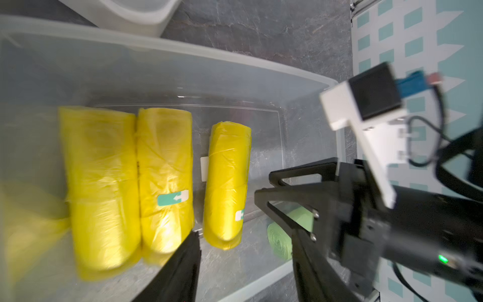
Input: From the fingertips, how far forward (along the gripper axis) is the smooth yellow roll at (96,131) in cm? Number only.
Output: 5.8
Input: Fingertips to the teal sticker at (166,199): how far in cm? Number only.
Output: 8.8
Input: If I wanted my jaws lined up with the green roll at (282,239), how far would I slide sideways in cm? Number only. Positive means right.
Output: 5.5
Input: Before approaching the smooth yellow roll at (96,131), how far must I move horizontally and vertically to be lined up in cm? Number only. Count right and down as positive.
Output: [-11.3, -4.0]
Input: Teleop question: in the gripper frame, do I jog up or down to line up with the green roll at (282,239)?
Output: down
